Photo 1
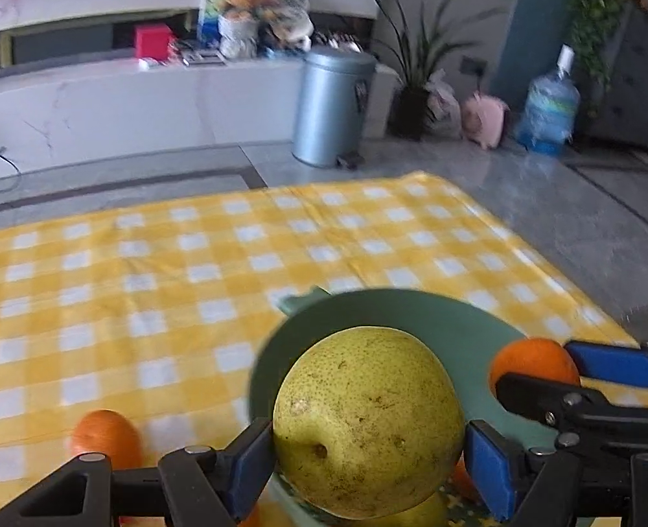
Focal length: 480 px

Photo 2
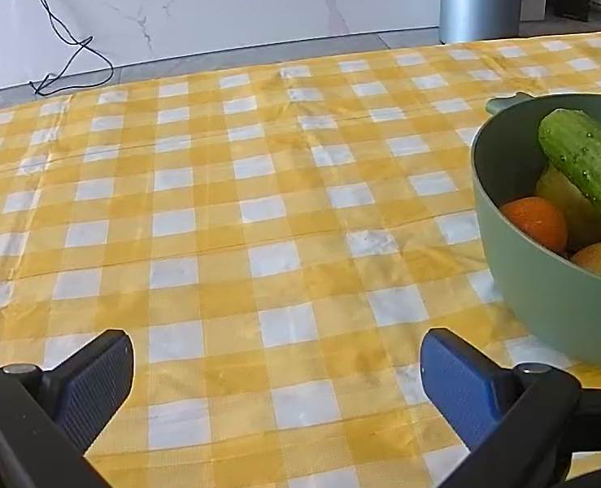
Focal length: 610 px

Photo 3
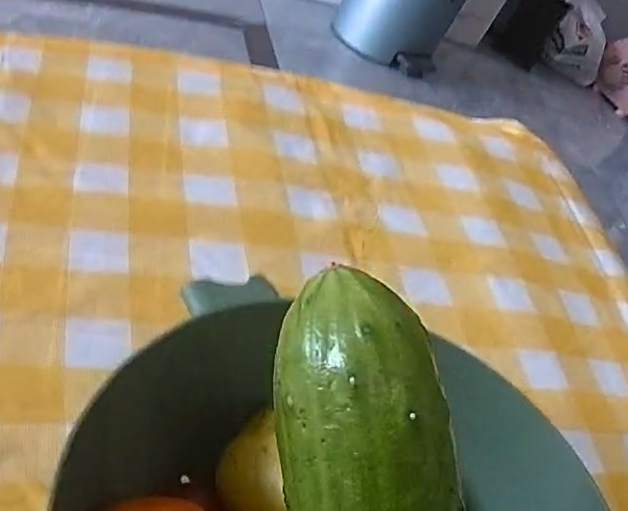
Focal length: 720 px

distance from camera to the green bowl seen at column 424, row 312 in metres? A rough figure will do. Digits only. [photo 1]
0.3

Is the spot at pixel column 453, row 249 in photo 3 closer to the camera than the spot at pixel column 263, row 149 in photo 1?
Yep

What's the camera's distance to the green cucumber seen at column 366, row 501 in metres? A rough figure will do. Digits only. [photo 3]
0.1

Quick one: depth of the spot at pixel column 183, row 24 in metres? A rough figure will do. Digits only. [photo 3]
1.4

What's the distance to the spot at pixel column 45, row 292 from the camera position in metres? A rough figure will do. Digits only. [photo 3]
0.3

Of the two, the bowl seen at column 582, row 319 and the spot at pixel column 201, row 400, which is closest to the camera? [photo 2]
bowl seen at column 582, row 319

